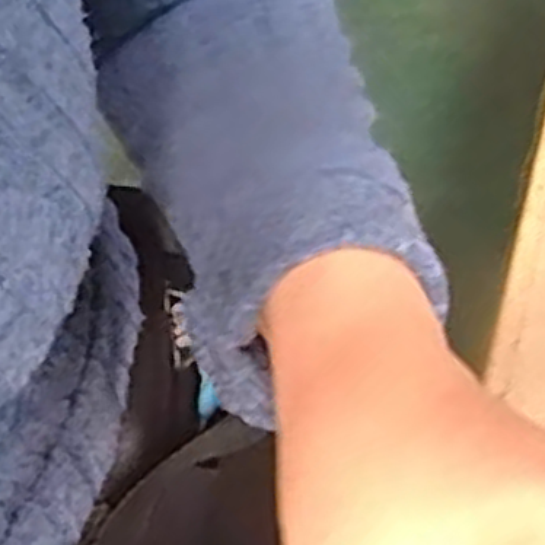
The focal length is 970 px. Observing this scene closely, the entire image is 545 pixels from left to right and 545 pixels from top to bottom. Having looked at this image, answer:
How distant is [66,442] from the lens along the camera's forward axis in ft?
0.992

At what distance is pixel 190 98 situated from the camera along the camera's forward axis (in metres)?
0.293

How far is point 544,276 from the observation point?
0.379 metres

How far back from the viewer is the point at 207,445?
1.178 ft

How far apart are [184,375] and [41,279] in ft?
0.634

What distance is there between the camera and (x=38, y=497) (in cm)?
29.3

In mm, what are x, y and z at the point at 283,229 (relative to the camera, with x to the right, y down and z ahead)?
(3, -11, 237)

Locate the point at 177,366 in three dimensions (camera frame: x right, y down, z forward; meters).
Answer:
(-0.036, 0.035, 0.388)

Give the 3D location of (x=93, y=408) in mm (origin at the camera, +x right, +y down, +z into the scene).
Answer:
(-54, 41, 314)

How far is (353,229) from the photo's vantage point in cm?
23.2

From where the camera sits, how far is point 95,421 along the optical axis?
315 mm

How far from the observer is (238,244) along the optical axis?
249 mm

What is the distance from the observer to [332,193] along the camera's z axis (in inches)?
9.61

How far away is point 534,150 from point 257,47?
17.3 cm
